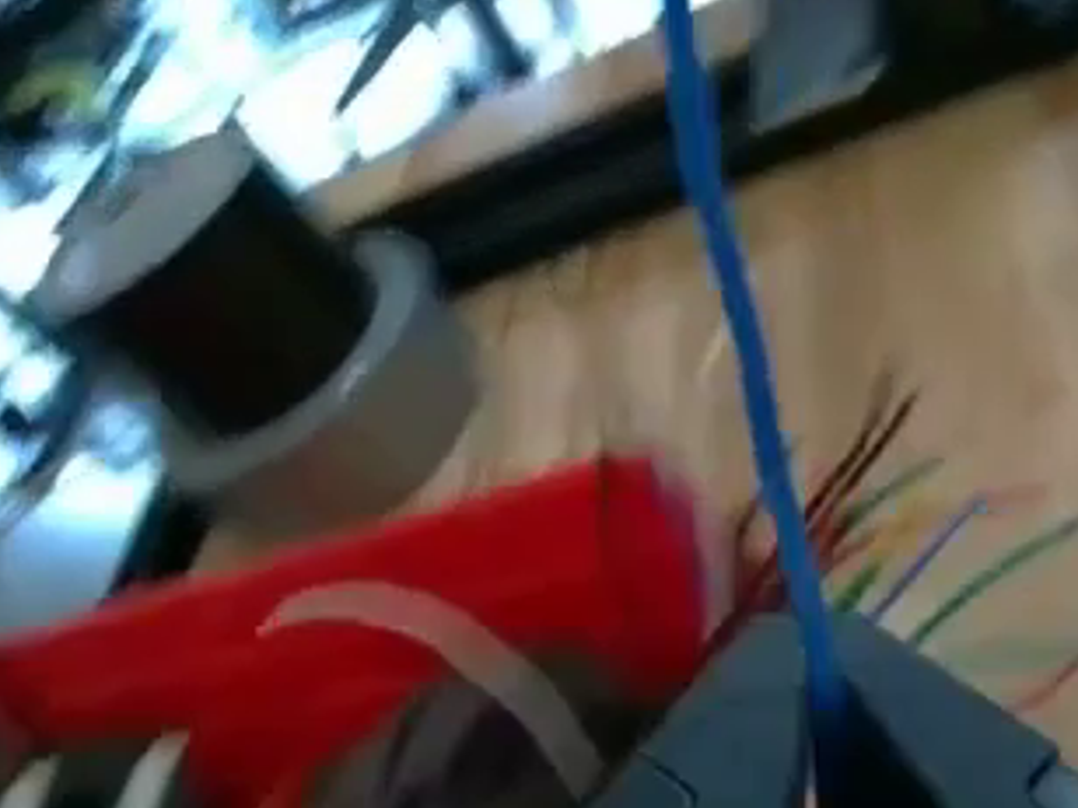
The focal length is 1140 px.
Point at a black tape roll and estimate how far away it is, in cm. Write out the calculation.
Position in the image: (201, 292)
Edge pixels: (116, 371), (299, 209)
Span in pixels = √((299 - 116)² + (371 - 209)²) = 244 px
Actual span ≈ 8.6 cm
Depth = focal length · actual span / span in pixels = 1140 · 8.6 / 244 = 40.2 cm
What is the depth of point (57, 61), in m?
2.72
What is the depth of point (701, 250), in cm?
45.0
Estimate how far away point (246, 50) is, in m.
2.90
